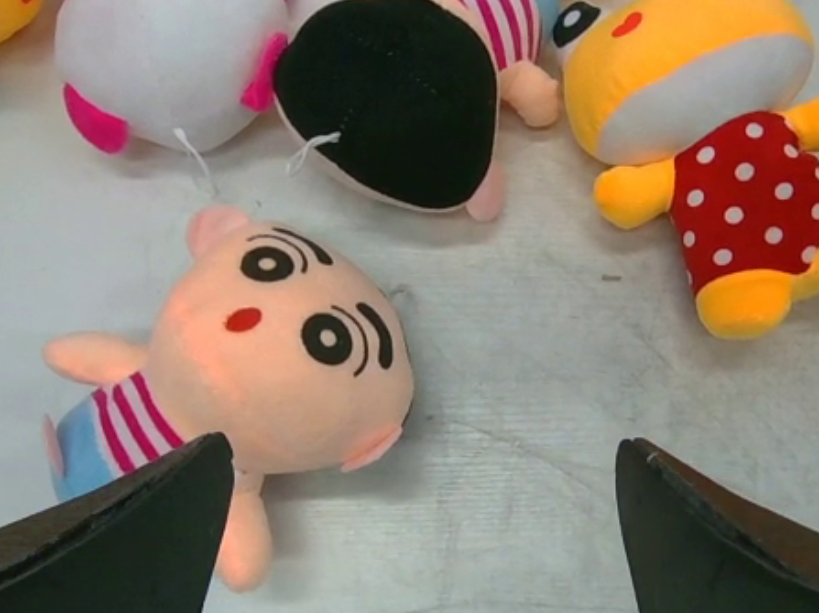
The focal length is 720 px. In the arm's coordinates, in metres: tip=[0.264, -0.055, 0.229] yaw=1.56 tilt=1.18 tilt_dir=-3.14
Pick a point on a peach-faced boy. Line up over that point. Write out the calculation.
Peach-faced boy: pixel (281, 352)
Spot straight below the gripper: (459, 531)
Offset right in the picture ≈ -0.067 m
Offset up in the picture ≈ 0.059 m
Picture right, in the arm's axes = (cos(yaw), sin(yaw)) = (cos(1.56), sin(1.56)) = (0.011, 1.000)
Picture up, in the arm's axes = (-sin(yaw), cos(yaw)) = (-1.000, 0.011)
Move = offset right · picture right + offset up · picture up = -0.067 · (0.011, 1.000) + 0.059 · (-1.000, 0.011) = (-0.060, -0.066) m
Goal = tip + move = (0.264, -0.055) + (-0.060, -0.066) = (0.204, -0.121) m
Length of the move = √((-0.060)² + (-0.066)²) = 0.089 m
Lined up already (within 0.02 m)? 0.089 ≥ 0.02, so no
